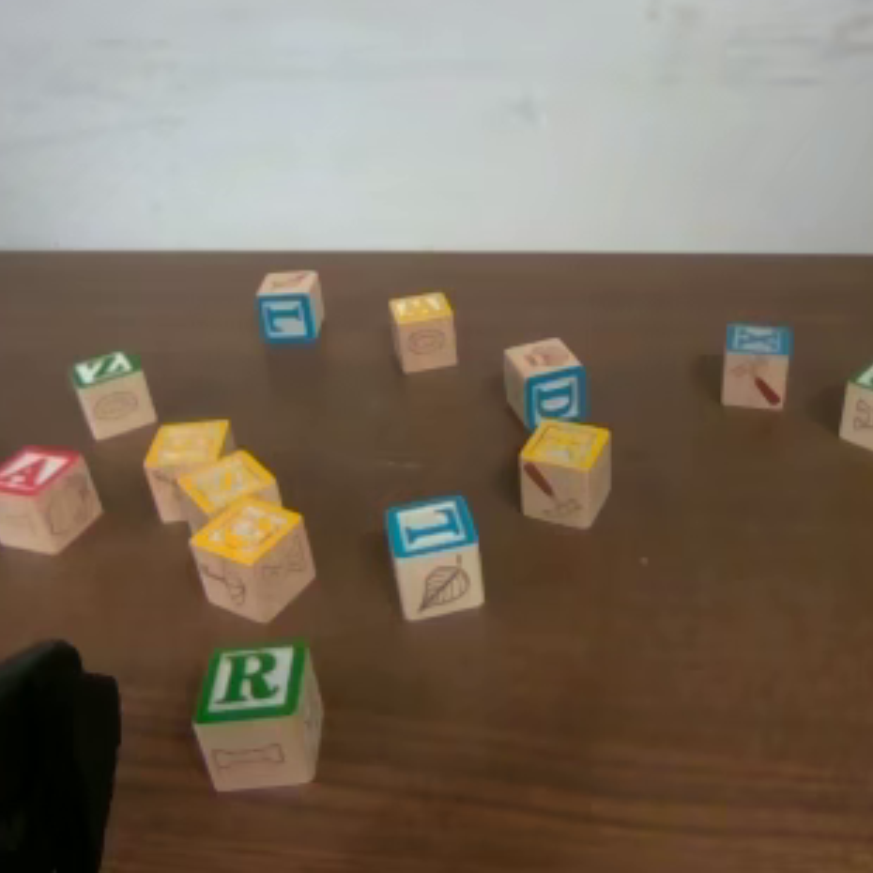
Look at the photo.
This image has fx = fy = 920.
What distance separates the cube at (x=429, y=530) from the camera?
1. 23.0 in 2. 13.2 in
2. 13.2 in
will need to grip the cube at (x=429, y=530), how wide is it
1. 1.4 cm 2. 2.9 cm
2. 2.9 cm
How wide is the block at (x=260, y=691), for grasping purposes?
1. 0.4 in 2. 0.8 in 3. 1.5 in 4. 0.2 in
3. 1.5 in
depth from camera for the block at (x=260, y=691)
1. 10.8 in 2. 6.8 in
1. 10.8 in
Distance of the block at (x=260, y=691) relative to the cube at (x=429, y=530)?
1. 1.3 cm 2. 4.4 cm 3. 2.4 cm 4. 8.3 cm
4. 8.3 cm
